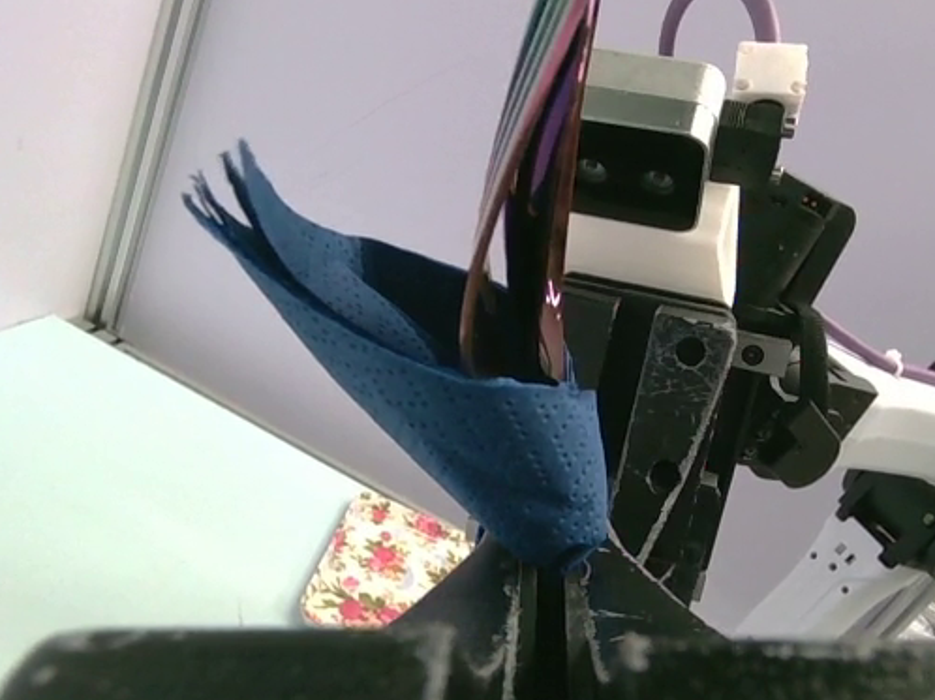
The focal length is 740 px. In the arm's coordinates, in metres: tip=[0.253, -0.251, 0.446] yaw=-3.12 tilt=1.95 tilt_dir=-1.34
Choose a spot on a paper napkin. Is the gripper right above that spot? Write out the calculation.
Paper napkin: at (498, 428)
Going straight down, the gripper lands: below the picture
Gap right in the picture ~ -0.022 m
Gap up in the picture ~ -0.038 m, ignoring height (the point only appears above the landing spot because of the viewpoint)
Picture right, in the arm's axes = (cos(yaw), sin(yaw)) = (cos(-3.12), sin(-3.12)) = (-1.000, -0.022)
Picture up, in the arm's axes = (-sin(yaw), cos(yaw)) = (0.022, -1.000)
Move = gap right * picture right + gap up * picture up = -0.022 * (-1.000, -0.022) + (-0.038) * (0.022, -1.000) = (0.021, 0.038) m
Goal = tip + move = (0.253, -0.251) + (0.021, 0.038) = (0.274, -0.213) m
Length of the move = sqrt(0.021**2 + 0.038**2) = 0.043 m
Lined up (within 0.02 m)? 0.043 >= 0.02, so no
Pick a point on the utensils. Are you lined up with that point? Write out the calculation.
Utensils: at (545, 147)
Going straight down, the gripper lands: below the picture
Gap right in the picture ~ -0.032 m
Gap up in the picture ~ -0.027 m, ignoring height (the point only appears above the landing spot because of the viewpoint)
Picture right, in the arm's axes = (cos(yaw), sin(yaw)) = (cos(-3.12), sin(-3.12)) = (-1.000, -0.022)
Picture up, in the arm's axes = (-sin(yaw), cos(yaw)) = (0.022, -1.000)
Move = gap right * picture right + gap up * picture up = -0.032 * (-1.000, -0.022) + (-0.027) * (0.022, -1.000) = (0.031, 0.028) m
Goal = tip + move = (0.253, -0.251) + (0.031, 0.028) = (0.284, -0.223) m
Length of the move = sqrt(0.031**2 + 0.028**2) = 0.042 m
Lined up (within 0.02 m)? 0.042 >= 0.02, so no
